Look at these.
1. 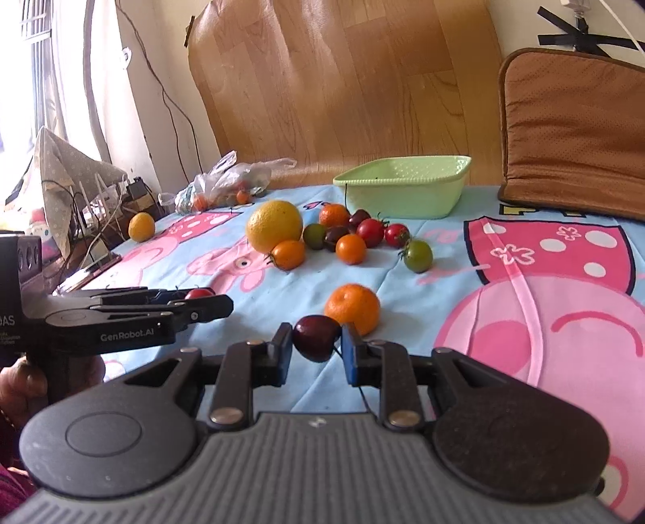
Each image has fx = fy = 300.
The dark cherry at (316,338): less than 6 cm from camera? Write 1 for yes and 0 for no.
0

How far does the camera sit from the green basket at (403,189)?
Maybe 33.2 cm.

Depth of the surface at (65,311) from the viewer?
Depth: 14.4 cm.

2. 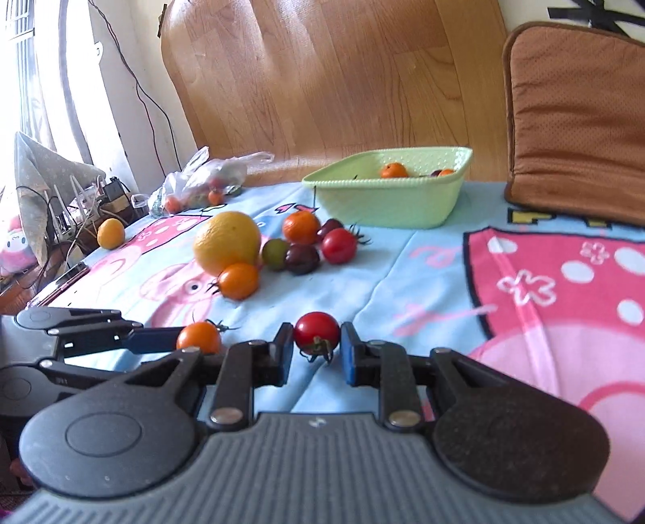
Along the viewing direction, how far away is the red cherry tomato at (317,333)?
Approximately 13.1 cm.

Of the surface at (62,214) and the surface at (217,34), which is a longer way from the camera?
That would be the surface at (62,214).

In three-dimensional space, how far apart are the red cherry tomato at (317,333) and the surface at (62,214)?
roughly 94.3 cm

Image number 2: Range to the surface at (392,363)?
Estimated at 8.2 cm.

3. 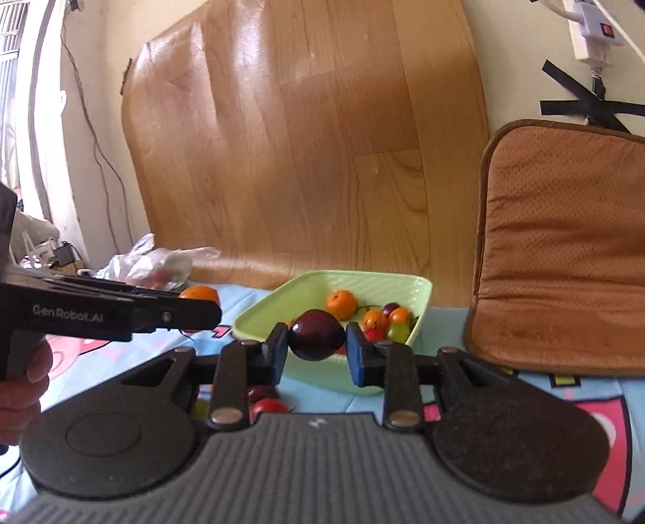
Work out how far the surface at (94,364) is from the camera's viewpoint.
That's 31.2 cm.

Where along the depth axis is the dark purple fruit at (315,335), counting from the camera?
The camera is 13.8 cm from the dark purple fruit at (315,335).

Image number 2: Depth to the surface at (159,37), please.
Roughly 59.1 cm.

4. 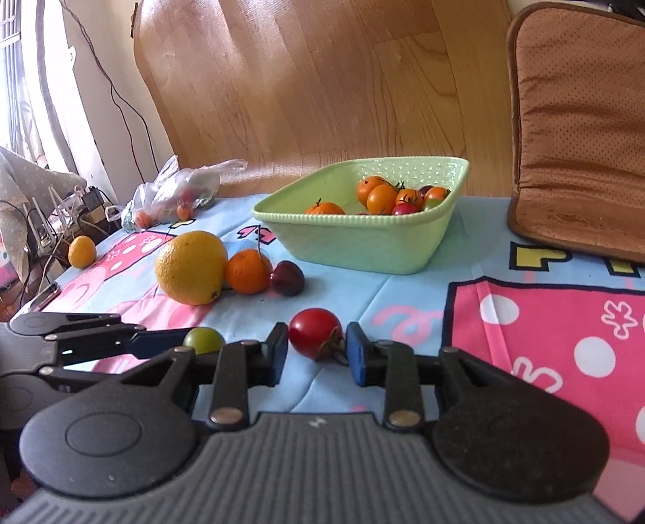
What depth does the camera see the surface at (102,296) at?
Maybe 33.0 cm.

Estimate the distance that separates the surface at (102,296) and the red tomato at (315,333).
Straight line: 34.4 cm.

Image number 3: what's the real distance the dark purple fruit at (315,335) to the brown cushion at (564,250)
It's about 34.0 cm.

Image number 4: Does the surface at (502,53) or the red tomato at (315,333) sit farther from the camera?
The surface at (502,53).

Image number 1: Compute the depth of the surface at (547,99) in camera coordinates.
About 31.4 cm from the camera.

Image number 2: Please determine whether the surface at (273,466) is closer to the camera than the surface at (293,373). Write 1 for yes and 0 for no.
1

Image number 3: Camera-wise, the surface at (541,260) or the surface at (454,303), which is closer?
That would be the surface at (541,260).

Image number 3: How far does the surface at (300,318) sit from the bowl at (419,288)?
It comes to 22.1 cm.

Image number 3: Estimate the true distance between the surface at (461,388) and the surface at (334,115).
That's roughly 37.2 cm.

